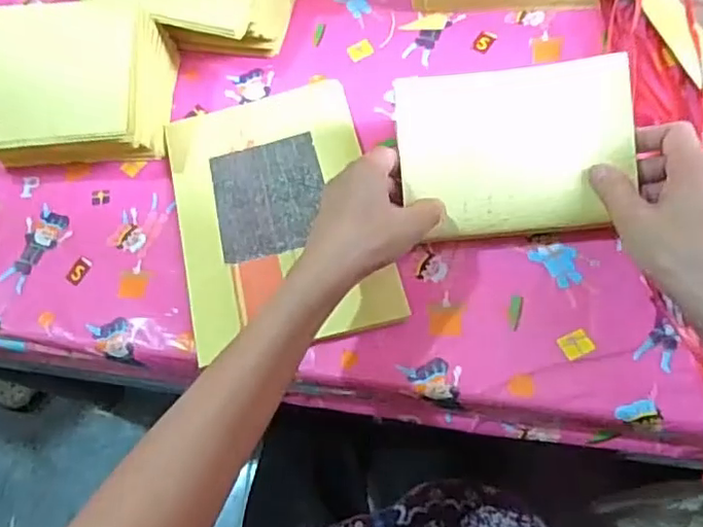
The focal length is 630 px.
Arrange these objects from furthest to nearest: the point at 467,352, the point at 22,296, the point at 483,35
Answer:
the point at 483,35
the point at 22,296
the point at 467,352

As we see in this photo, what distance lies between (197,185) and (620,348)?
0.346 m

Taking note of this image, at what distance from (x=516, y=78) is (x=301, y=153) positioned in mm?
180

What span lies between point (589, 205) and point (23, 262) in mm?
451

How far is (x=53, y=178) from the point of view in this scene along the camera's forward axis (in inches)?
21.89

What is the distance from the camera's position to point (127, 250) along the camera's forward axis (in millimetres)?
514

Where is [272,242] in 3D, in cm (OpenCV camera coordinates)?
(-6.3, -1.7, 49.7)

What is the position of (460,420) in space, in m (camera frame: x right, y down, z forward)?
(0.084, 0.121, 0.492)

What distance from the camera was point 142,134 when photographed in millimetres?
517

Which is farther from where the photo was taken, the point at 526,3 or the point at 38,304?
the point at 526,3

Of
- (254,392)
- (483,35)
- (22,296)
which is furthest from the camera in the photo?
(483,35)

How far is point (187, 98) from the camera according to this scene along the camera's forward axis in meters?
0.572

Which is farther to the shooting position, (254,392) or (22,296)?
(22,296)

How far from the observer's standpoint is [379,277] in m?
0.470

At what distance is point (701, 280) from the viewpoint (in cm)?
36.1

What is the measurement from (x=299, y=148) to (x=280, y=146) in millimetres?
17

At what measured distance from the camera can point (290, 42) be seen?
0.584 metres

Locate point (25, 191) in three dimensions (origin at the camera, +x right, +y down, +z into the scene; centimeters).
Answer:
(-29.3, -6.4, 54.7)

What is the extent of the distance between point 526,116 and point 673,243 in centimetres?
14.1

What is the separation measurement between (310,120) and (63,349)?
28.3 centimetres

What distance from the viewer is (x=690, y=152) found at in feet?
1.334

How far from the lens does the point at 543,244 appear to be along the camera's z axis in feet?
1.593

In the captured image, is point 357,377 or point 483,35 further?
point 483,35
